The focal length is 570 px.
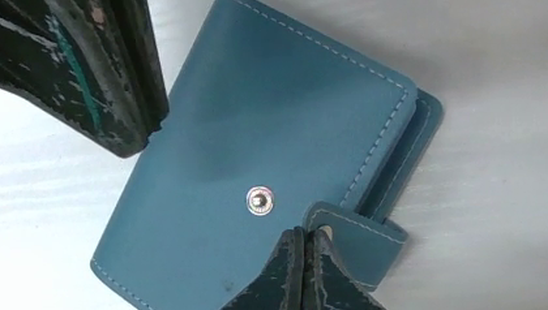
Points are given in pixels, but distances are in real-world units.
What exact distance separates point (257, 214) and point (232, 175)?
14mm

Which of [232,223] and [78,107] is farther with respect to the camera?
[232,223]

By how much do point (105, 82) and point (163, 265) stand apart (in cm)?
8.0

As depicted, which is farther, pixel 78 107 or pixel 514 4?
pixel 514 4

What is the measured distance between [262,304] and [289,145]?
8.2cm

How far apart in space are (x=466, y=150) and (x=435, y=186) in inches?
0.60

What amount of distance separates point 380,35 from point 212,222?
80 mm

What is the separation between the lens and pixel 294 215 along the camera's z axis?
0.557 feet

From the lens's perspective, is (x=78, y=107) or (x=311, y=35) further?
(x=311, y=35)

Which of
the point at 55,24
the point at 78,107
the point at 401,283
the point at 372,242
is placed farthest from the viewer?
the point at 401,283

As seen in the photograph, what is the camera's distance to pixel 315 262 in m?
0.117

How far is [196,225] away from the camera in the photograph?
18.0 centimetres

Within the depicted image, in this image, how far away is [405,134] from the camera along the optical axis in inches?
6.79

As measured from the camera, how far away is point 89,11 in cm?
10.9

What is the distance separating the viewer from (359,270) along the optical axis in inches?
6.37

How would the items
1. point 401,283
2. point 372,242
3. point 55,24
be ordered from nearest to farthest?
point 55,24
point 372,242
point 401,283

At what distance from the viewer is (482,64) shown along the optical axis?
0.568ft

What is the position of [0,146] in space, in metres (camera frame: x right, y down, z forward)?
(-0.103, -0.003, 0.219)

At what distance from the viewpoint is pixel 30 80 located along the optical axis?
0.132 m

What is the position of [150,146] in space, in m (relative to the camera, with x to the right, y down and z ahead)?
(-0.039, -0.003, 0.186)

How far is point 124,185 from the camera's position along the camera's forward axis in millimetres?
191

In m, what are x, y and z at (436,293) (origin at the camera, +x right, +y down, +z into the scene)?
(0.053, 0.045, 0.180)

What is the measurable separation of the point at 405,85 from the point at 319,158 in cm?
3.3
